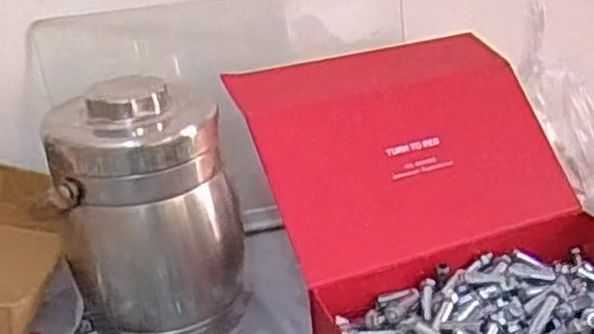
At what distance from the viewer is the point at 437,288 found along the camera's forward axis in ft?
2.13

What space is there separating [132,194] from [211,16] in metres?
0.33

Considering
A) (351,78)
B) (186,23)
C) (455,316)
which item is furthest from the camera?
(186,23)

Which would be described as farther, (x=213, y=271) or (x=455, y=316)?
(x=213, y=271)

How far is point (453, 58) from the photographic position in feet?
2.69

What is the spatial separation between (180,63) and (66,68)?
6.48 inches

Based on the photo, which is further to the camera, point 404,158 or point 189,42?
point 189,42

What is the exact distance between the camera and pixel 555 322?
588mm

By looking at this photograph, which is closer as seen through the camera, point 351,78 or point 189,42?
point 351,78

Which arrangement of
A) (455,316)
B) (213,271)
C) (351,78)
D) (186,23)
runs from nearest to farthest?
1. (455,316)
2. (213,271)
3. (351,78)
4. (186,23)

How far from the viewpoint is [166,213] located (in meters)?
0.66

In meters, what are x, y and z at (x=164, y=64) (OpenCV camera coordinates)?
(-0.160, -0.123, 0.933)

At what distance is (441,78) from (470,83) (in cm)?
3.2

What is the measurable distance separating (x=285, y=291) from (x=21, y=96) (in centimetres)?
33.5

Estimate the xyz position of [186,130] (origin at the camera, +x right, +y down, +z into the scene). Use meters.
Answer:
(-0.093, -0.030, 0.646)

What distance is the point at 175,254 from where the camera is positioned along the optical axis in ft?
2.21

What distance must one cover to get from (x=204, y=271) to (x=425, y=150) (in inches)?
9.57

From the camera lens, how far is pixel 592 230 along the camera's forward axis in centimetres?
70.4

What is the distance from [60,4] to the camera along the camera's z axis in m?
0.77

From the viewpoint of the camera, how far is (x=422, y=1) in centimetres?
85.6

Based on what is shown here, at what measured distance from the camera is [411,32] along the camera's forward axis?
0.86 meters

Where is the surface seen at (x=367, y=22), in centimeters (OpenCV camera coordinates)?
(8.3, -16.5, 85.2)

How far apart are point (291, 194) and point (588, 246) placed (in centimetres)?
30.8
